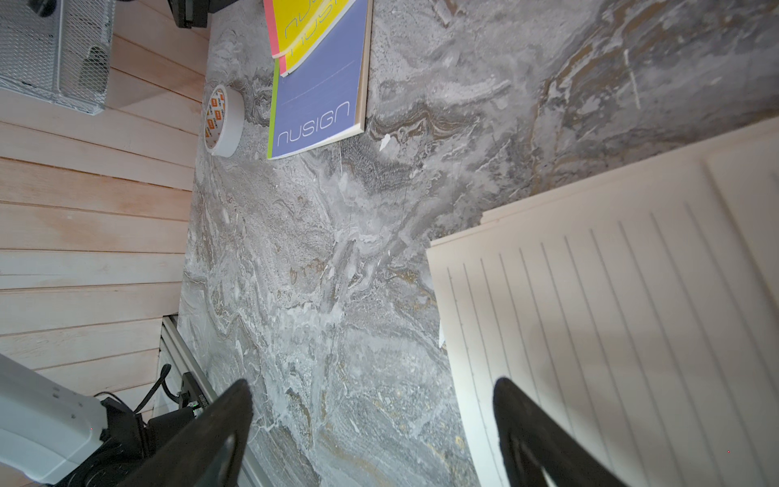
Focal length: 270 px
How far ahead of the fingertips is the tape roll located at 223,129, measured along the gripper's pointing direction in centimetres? approx. 33.9 cm
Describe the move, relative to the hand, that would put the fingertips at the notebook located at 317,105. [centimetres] left 5.6 cm, up 7.9 cm, forward 22.2 cm
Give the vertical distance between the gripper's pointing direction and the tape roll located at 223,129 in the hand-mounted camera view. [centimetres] up 4.8 cm
